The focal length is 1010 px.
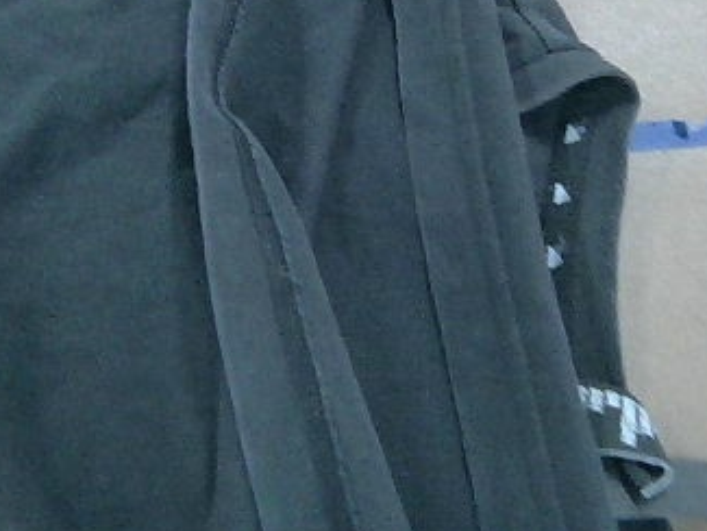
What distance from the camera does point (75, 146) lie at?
282 mm

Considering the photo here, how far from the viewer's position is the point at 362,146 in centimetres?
26.7

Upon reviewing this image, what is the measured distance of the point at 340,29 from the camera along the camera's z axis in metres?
0.275

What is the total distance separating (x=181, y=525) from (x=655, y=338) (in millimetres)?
135

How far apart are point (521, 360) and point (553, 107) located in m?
0.089

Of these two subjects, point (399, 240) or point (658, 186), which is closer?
point (399, 240)

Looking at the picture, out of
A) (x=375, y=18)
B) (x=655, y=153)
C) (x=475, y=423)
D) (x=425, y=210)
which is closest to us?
(x=475, y=423)

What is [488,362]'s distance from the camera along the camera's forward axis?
0.791ft

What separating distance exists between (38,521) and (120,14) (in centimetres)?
14.3

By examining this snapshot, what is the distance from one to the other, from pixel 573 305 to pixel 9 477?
0.150m

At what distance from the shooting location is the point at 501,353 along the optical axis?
0.791 feet

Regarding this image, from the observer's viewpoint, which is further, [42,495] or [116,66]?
[116,66]

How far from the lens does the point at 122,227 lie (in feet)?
0.901

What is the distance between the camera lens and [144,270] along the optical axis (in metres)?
0.269

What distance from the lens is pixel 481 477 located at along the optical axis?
232 mm

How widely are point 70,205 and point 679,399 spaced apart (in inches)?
6.82

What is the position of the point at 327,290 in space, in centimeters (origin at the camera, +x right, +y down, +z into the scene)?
(-0.6, 0.6, 25.1)

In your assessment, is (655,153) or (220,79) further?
(655,153)

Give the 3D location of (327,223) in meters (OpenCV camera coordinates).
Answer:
(-0.007, -0.011, 0.259)

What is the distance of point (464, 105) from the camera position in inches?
10.32

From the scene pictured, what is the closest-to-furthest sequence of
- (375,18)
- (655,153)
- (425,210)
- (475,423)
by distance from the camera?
(475,423)
(425,210)
(375,18)
(655,153)

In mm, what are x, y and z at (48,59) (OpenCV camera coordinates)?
(-87, -59, 290)
